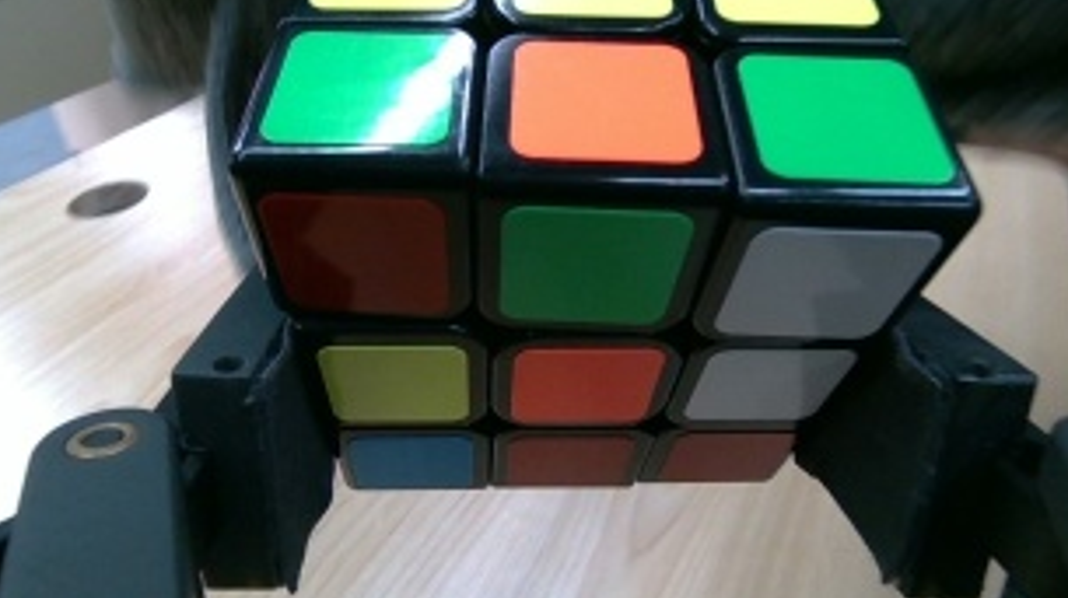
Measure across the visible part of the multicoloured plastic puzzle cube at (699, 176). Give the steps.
Real size: about 5.2 cm
Edges: (236, 176), (964, 176)
Size in the image = 964 - 236 = 728 px
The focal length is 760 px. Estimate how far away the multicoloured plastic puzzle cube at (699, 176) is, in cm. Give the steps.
Depth = focal length * real size / size in the image = 760 * 5.2 / 728 = 5.4 cm
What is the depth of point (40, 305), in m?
0.38
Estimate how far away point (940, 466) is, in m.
0.06
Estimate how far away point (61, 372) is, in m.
0.34
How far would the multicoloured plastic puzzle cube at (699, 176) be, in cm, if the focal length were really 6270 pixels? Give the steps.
Depth = focal length * real size / size in the image = 6270 * 5.2 / 728 = 44.8 cm
